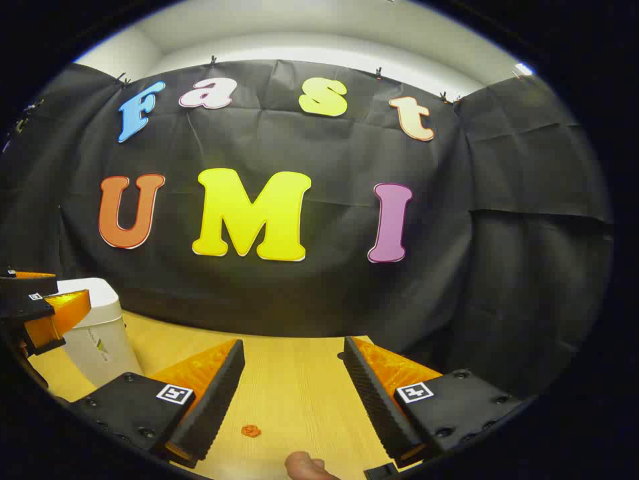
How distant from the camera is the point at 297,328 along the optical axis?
28.65 inches

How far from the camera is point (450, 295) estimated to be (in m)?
0.814

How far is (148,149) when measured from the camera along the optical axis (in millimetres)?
550

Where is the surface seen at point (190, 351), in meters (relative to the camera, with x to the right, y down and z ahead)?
(-0.400, 0.401, 0.503)

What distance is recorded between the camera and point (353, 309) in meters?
0.745

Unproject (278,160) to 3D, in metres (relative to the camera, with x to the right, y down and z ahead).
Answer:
(-0.129, -0.299, 0.656)

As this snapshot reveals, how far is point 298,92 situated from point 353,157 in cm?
40.0

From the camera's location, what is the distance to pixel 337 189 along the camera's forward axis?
0.698 m

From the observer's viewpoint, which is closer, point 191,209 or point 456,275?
point 191,209

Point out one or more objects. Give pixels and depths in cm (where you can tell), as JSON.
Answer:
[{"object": "table", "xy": [294, 393], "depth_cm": 41.5}, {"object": "bin", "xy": [98, 339]}, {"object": "small orange crumpled scrap", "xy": [250, 431]}]

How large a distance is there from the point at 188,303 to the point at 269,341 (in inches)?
13.01

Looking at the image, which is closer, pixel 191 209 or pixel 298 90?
pixel 191 209

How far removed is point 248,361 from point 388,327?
0.557 metres

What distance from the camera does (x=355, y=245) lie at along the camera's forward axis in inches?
27.65

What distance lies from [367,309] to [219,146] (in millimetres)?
848

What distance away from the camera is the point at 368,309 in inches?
29.82

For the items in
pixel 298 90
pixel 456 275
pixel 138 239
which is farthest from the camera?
pixel 456 275

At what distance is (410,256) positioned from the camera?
761mm
